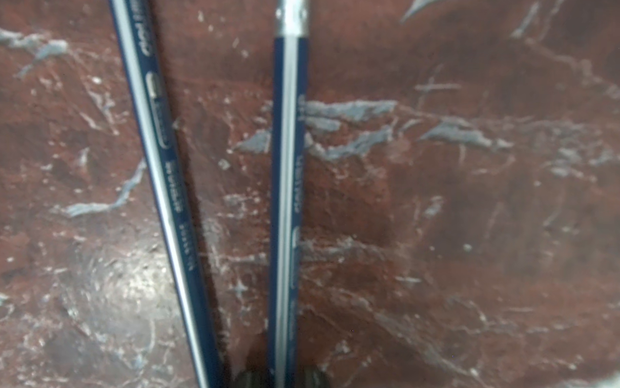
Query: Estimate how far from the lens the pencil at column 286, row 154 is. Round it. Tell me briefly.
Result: The depth is 7 cm.
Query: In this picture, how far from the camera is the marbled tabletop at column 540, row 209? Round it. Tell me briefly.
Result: It's roughly 9 cm from the lens.
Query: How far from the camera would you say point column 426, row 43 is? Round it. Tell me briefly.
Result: That's 8 cm.
